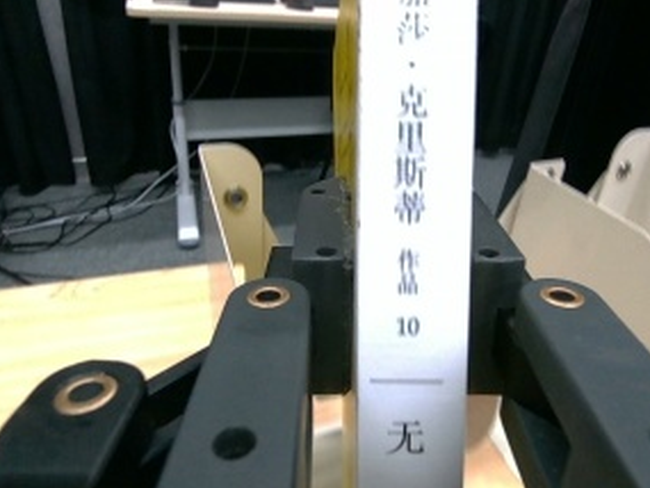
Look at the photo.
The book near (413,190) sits 74 millimetres from the camera.
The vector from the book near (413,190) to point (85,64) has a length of 1999 millimetres.
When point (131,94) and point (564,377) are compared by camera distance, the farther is point (131,94).
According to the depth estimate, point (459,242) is 74 millimetres from the camera.
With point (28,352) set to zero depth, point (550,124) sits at 829 millimetres.
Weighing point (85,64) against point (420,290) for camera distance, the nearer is point (420,290).
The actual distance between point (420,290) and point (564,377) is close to 23 millimetres.
